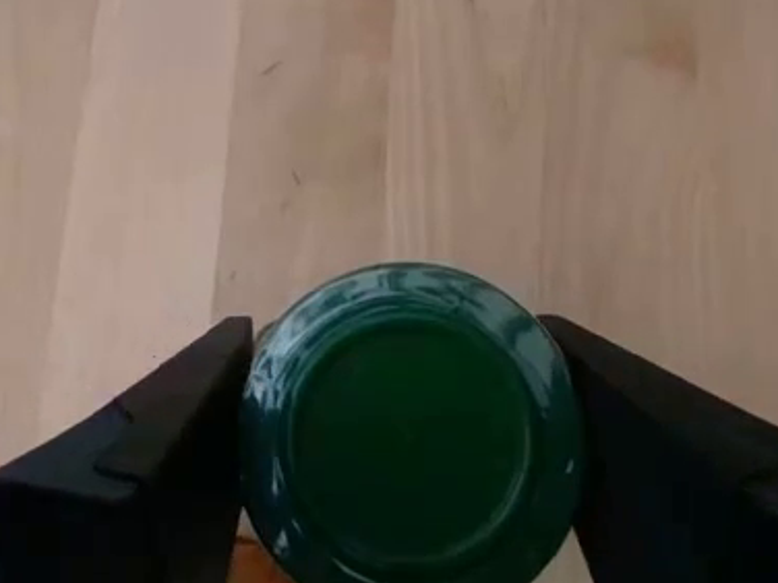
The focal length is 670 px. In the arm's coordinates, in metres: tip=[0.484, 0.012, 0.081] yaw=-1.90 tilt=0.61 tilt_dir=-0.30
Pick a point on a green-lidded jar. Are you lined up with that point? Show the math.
Green-lidded jar: pixel (410, 431)
Spot straight below the gripper: (392, 357)
Gap right in the image ≈ 0.001 m
Gap up in the image ≈ -0.011 m
Image right, in the arm's axes = (cos(yaw), sin(yaw)) = (cos(-1.90), sin(-1.90)) = (-0.323, -0.946)
Image up, in the arm's axes = (-sin(yaw), cos(yaw)) = (0.946, -0.323)
Move = gap right * image right + gap up * image up = 0.001 * (-0.323, -0.946) + (-0.011) * (0.946, -0.323) = (-0.011, 0.003) m
New position = tip + move = (0.484, 0.012) + (-0.011, 0.003) = (0.473, 0.015) m
Length of the move = sqrt((-0.011)^2 + 0.003^2) = 0.011 m
Lined up (within 0.02 m)? 0.011 < 0.02, so yes
